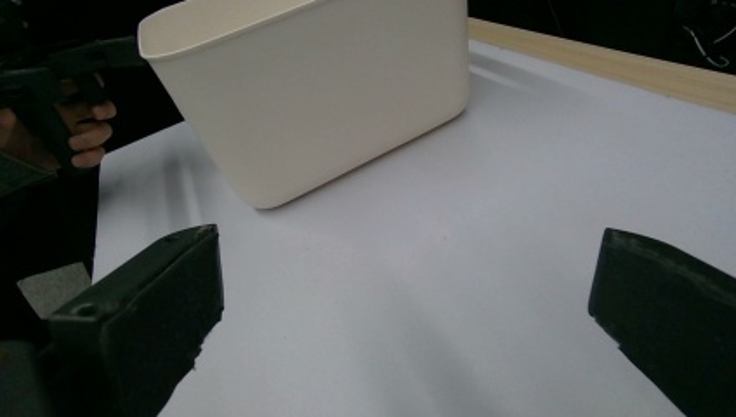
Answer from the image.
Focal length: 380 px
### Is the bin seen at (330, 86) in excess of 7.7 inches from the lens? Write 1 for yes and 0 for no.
1

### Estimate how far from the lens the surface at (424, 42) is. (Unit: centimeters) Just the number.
29.8

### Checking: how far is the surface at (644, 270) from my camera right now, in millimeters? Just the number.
71

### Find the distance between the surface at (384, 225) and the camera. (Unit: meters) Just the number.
0.289

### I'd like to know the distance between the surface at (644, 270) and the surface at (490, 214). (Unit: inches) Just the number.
8.0

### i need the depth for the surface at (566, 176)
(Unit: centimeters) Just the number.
28.0

